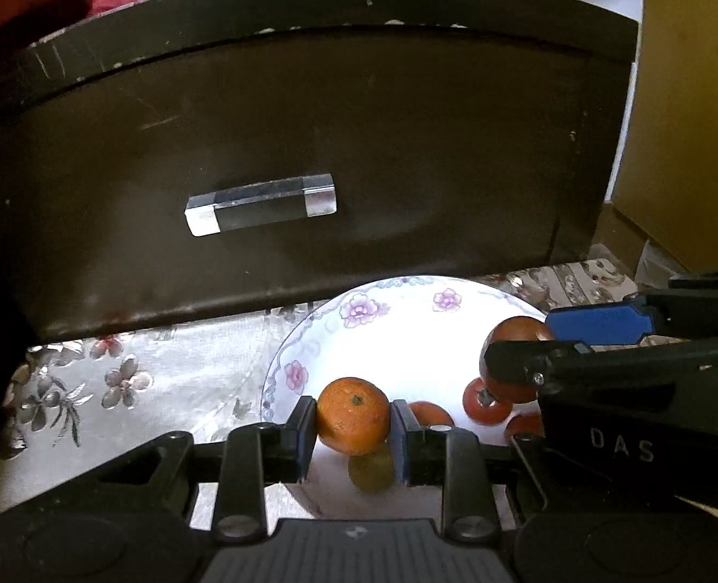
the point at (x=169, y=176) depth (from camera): 21.8 cm
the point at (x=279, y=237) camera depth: 26.2 cm
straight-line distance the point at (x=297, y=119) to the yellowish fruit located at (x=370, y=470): 19.3 cm
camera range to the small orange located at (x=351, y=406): 13.8 cm
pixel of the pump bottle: can't see any pump bottle
